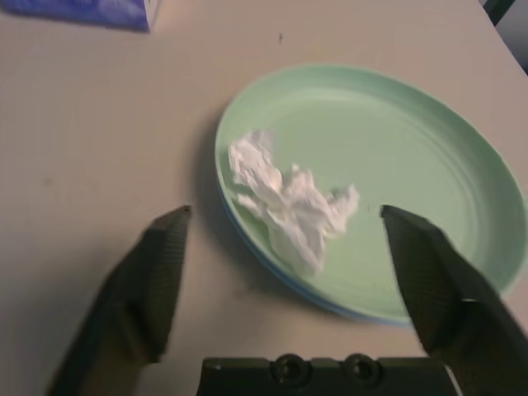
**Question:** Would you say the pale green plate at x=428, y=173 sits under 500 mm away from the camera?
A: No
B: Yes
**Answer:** B: Yes

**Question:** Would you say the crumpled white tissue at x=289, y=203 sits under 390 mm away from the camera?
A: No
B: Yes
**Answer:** B: Yes

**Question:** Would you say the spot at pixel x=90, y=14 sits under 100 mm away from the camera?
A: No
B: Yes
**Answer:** A: No

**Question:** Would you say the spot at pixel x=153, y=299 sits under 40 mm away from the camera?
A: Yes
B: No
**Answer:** B: No

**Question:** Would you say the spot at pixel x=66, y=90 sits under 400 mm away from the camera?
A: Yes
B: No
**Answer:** A: Yes

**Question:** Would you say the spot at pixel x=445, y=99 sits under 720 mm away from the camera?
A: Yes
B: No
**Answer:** A: Yes

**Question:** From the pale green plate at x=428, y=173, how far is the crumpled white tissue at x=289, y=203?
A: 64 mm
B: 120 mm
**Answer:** B: 120 mm

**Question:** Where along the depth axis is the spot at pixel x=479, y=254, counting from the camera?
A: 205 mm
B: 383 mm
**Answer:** A: 205 mm

